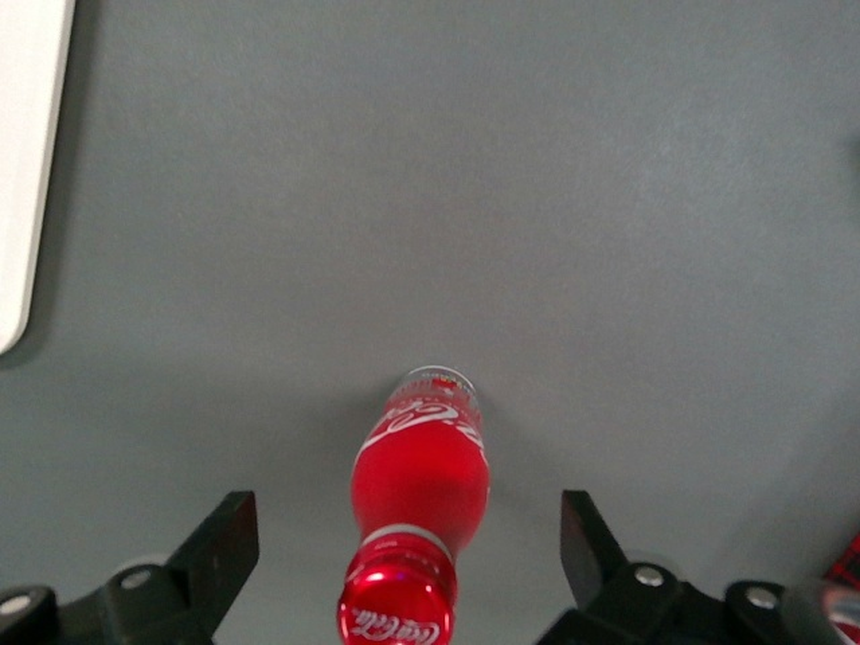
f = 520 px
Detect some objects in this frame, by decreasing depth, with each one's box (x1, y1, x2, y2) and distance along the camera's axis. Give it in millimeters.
white board: [0, 0, 74, 353]; 285 mm
red coca-cola bottle: [337, 367, 489, 645]; 180 mm

